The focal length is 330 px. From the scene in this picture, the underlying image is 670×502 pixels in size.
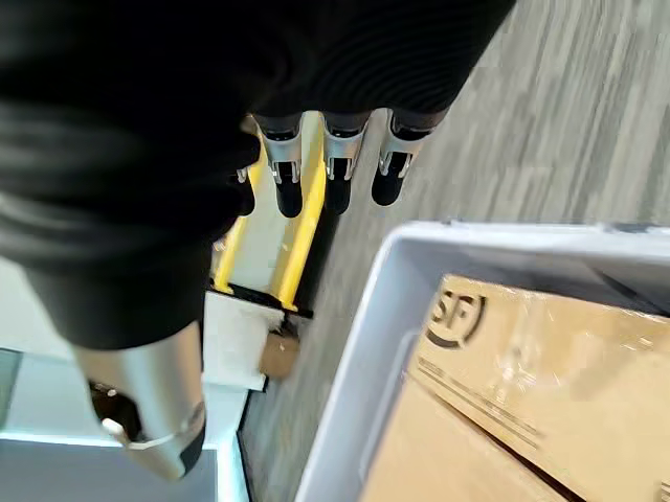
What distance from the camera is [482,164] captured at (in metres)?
0.92

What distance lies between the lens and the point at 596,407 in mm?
169

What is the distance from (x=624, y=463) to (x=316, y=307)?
135.4 centimetres

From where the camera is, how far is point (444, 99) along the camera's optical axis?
8.0cm

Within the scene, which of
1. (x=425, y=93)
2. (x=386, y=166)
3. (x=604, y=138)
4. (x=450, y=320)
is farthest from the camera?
(x=604, y=138)

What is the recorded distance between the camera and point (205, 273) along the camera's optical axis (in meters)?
0.07

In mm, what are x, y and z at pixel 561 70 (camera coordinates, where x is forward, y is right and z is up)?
(786, 578, 469)

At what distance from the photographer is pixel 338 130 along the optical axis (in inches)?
5.22

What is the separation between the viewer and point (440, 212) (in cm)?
100.4

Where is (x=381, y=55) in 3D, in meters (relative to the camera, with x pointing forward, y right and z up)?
(0.063, 0.012, 0.040)

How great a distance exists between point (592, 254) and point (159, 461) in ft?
0.76

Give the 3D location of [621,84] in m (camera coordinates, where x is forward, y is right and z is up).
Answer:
(0.673, 0.623, 0.378)

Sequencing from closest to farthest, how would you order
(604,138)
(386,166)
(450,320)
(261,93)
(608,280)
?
(261,93) → (386,166) → (608,280) → (450,320) → (604,138)

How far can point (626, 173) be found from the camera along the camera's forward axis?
63.7cm

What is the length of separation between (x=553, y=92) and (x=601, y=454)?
0.92 metres

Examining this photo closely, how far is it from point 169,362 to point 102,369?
0.01m

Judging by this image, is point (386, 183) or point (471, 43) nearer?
point (471, 43)

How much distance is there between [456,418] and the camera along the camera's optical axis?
0.790 feet

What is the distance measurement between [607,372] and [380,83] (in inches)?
7.55

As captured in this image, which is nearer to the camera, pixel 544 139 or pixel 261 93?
pixel 261 93

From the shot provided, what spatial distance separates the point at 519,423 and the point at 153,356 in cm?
22.1

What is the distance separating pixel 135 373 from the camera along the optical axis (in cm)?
6.6

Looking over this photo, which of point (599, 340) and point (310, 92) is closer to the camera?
point (310, 92)
